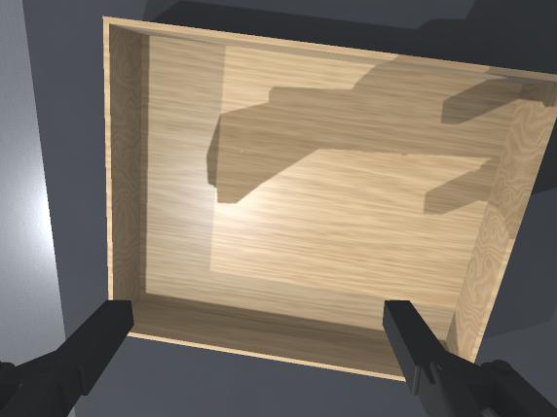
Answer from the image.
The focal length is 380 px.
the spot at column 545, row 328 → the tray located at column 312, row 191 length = 0.162 metres.
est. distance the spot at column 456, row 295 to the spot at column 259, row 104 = 0.155 metres.
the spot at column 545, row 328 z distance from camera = 0.223 metres.
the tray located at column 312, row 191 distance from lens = 0.212 metres.
